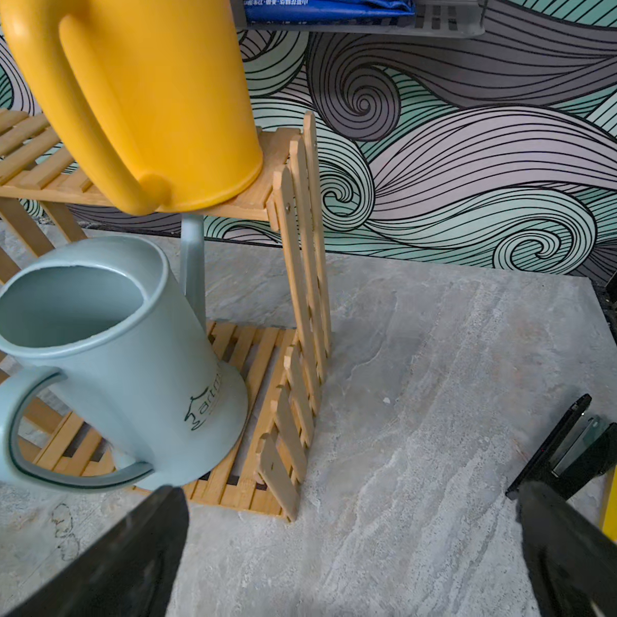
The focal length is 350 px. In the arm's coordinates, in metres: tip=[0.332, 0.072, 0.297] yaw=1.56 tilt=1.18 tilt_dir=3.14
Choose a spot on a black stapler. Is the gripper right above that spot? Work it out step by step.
Black stapler: pixel (575, 453)
Spot straight below the gripper: (349, 590)
Gap right in the image ≈ 0.242 m
Gap up in the image ≈ 0.111 m
Image right, in the arm's axes = (cos(yaw), sin(yaw)) = (cos(1.56), sin(1.56)) = (0.011, 1.000)
Image up, in the arm's axes = (-sin(yaw), cos(yaw)) = (-1.000, 0.011)
Move = gap right * image right + gap up * image up = 0.242 * (0.011, 1.000) + 0.111 * (-1.000, 0.011) = (-0.108, 0.243) m
Target = tip + move = (0.332, 0.072) + (-0.108, 0.243) = (0.224, 0.315) m
Distance to move = sqrt((-0.108)^2 + 0.243^2) = 0.266 m
Lined up (within 0.02 m)? 0.266 >= 0.02, so no
